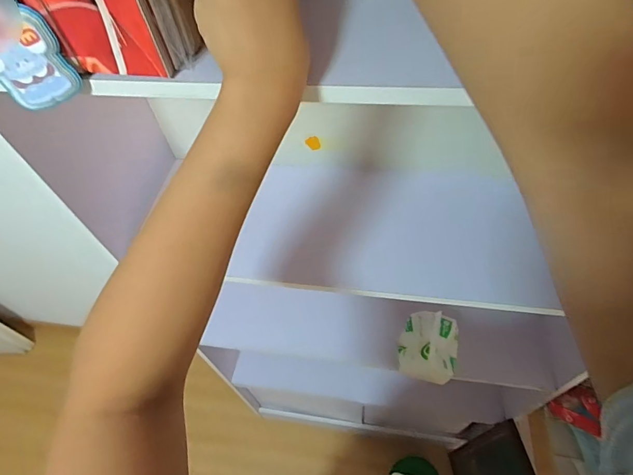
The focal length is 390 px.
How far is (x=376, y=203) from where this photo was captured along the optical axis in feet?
2.22

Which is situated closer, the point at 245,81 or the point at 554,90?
the point at 554,90

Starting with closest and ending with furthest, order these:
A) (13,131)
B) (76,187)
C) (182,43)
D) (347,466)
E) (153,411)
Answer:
(153,411) < (182,43) < (13,131) < (76,187) < (347,466)

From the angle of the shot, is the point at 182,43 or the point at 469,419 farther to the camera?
the point at 469,419

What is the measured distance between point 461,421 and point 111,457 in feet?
3.59

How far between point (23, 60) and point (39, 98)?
0.097 feet

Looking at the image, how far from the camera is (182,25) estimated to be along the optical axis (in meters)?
0.31

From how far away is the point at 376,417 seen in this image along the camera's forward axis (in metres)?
1.38

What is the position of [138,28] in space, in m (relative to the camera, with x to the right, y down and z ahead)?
(-0.130, -0.153, 0.289)

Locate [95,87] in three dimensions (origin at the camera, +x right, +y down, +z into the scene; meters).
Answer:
(-0.191, -0.130, 0.341)

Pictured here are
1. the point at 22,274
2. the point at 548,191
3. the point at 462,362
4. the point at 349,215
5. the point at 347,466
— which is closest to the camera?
the point at 548,191

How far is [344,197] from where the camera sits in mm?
691

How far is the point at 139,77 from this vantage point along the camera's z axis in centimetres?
33.0

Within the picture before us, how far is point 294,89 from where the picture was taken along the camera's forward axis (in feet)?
0.91

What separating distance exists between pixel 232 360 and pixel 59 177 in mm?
796

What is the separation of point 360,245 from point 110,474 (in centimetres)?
53.5

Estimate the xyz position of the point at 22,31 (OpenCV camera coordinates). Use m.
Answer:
(-0.216, -0.151, 0.289)

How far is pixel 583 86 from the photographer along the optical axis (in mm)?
173

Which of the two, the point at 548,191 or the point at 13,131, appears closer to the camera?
the point at 548,191

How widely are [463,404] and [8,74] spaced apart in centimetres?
116.3

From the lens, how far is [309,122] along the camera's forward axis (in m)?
0.64

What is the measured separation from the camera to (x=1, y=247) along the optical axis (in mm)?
2248

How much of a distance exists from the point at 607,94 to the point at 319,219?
559mm
